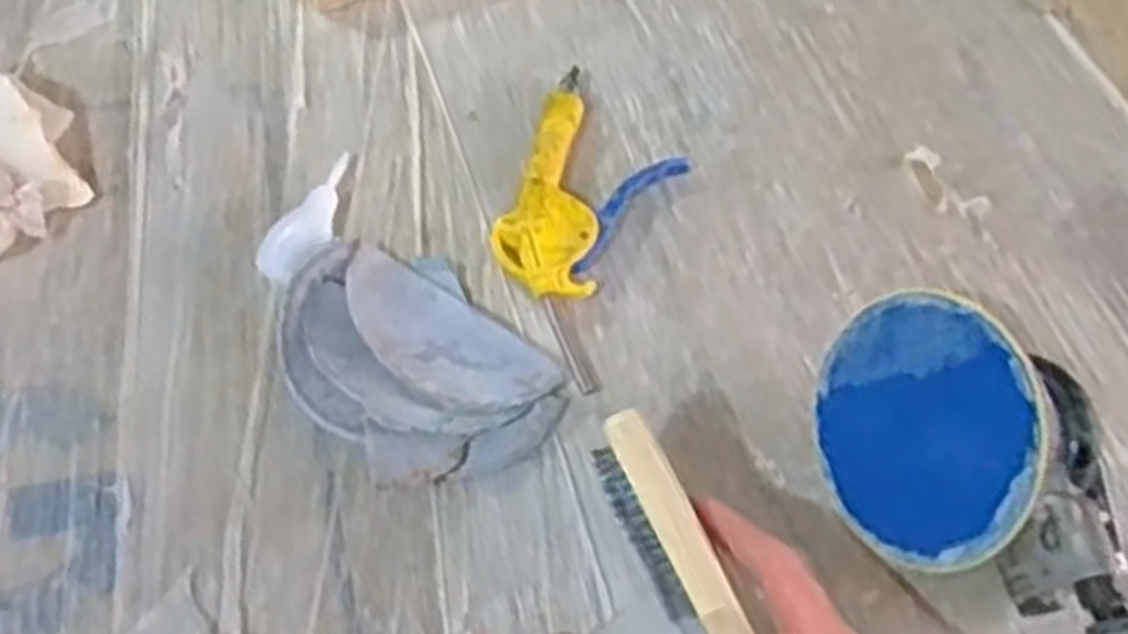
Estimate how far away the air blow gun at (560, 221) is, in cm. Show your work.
Endpoints: (660, 160), (549, 305)
Actual size ≈ 9.8 cm
Size in the image = √((660 − 549)² + (305 − 160)²) = 183 px
Focal length ≈ 1160 px
Depth = focal length × actual size ÷ size in the image = 1160 × 9.8 ÷ 183 = 62.1 cm
